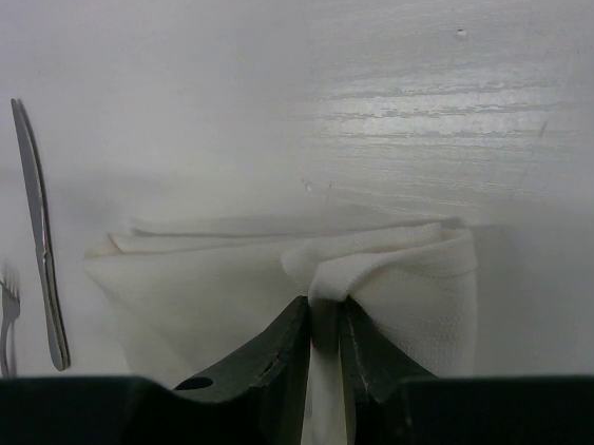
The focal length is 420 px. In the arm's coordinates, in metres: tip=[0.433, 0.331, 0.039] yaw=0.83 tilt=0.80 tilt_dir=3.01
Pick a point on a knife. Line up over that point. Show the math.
Knife: pixel (34, 179)
Where the gripper would land: (325, 304)
Offset right in the picture ≈ -0.206 m
Offset up in the picture ≈ 0.040 m
Picture right, in the arm's axes = (cos(yaw), sin(yaw)) = (cos(0.83), sin(0.83)) = (0.675, 0.738)
Picture up, in the arm's axes = (-sin(yaw), cos(yaw)) = (-0.738, 0.675)
Move = offset right × picture right + offset up × picture up = -0.206 × (0.675, 0.738) + 0.040 × (-0.738, 0.675) = (-0.169, -0.125) m
New position = tip + move = (0.433, 0.331) + (-0.169, -0.125) = (0.264, 0.206) m
Length of the move = √((-0.169)² + (-0.125)²) = 0.210 m
Lined up before moving (within 0.02 m)? 0.210 ≥ 0.02, so no
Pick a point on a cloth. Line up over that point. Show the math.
Cloth: pixel (193, 289)
Where the gripper would land: (325, 304)
Offset right in the picture ≈ -0.067 m
Offset up in the picture ≈ -0.005 m (measured in the arm's xy plane; from this camera angle, the point appears above the landing spot)
Picture right, in the arm's axes = (cos(yaw), sin(yaw)) = (cos(0.83), sin(0.83)) = (0.675, 0.738)
Picture up, in the arm's axes = (-sin(yaw), cos(yaw)) = (-0.738, 0.675)
Move = offset right × picture right + offset up × picture up = -0.067 × (0.675, 0.738) + (-0.005) × (-0.738, 0.675) = (-0.042, -0.053) m
New position = tip + move = (0.433, 0.331) + (-0.042, -0.053) = (0.391, 0.278) m
Length of the move = √((-0.042)² + (-0.053)²) = 0.068 m
Lined up before moving (within 0.02 m)? 0.068 ≥ 0.02, so no
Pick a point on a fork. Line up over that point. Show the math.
Fork: pixel (11, 285)
Where the gripper would land: (325, 304)
Offset right in the picture ≈ -0.277 m
Offset up in the picture ≈ -0.038 m (measured in the arm's xy plane; from this camera angle, the point appears above the landing spot)
Picture right, in the arm's axes = (cos(yaw), sin(yaw)) = (cos(0.83), sin(0.83)) = (0.675, 0.738)
Picture up, in the arm's axes = (-sin(yaw), cos(yaw)) = (-0.738, 0.675)
Move = offset right × picture right + offset up × picture up = -0.277 × (0.675, 0.738) + (-0.038) × (-0.738, 0.675) = (-0.159, -0.230) m
New position = tip + move = (0.433, 0.331) + (-0.159, -0.230) = (0.274, 0.101) m
Length of the move = √((-0.159)² + (-0.230)²) = 0.280 m
Lined up before moving (within 0.02 m)? 0.280 ≥ 0.02, so no
